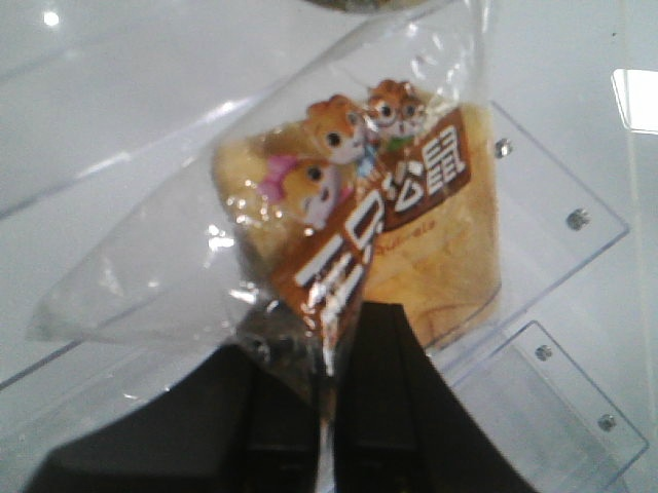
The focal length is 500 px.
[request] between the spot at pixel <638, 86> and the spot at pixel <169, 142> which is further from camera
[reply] I think the spot at pixel <638, 86>.
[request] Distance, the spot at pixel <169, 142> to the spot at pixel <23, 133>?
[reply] Estimated: 0.103 metres.
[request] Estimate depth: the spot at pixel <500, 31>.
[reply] Somewhere near 0.447 metres.
